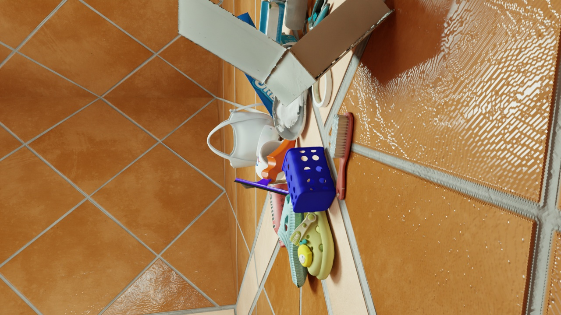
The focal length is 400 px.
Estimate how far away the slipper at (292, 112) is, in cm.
97.4
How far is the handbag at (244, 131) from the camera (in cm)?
133.4
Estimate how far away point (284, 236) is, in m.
0.94
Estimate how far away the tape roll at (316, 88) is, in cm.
84.9
